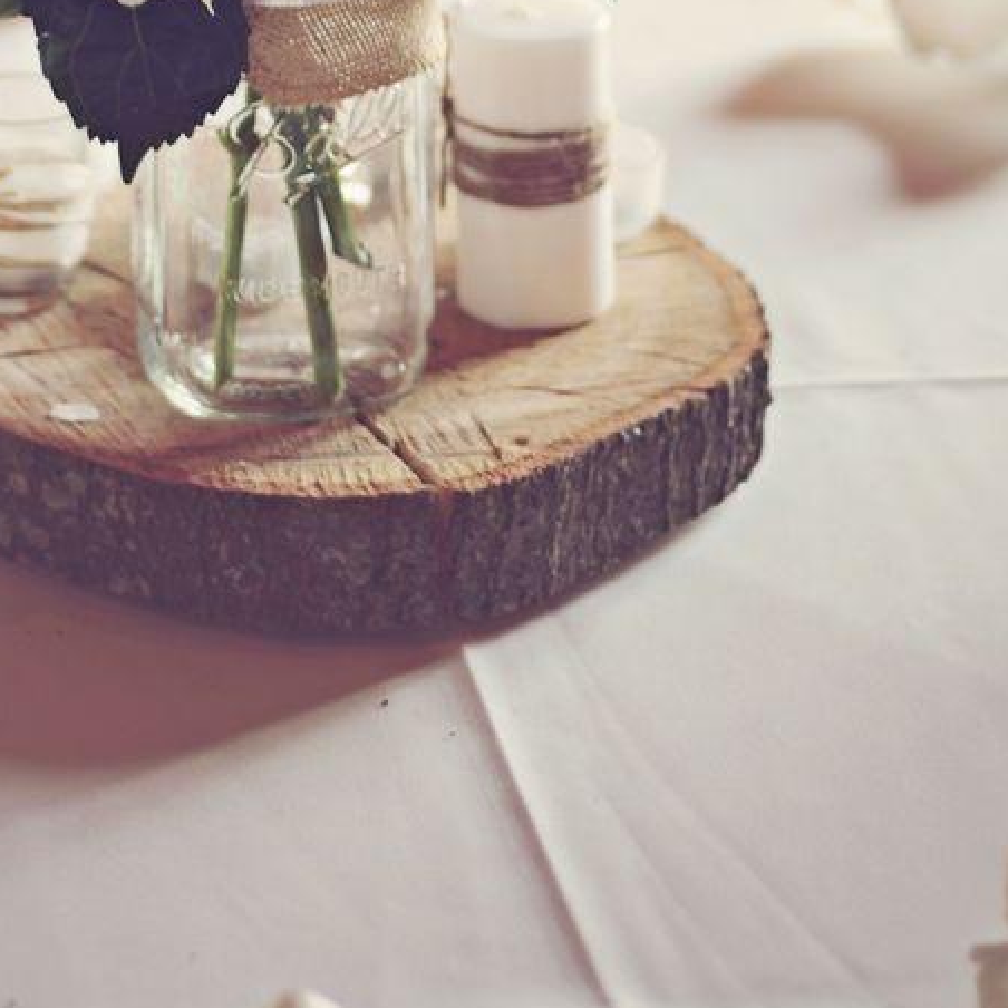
As the crow flies, the white pillar candle at (502,139) to the glass mason jar at (291,255) is 0.10 m.
In this image, the depth of the wooden tree slice is roughly 1.40 m.
The camera is separated from the glass mason jar at (291,255) by 1.44 m.
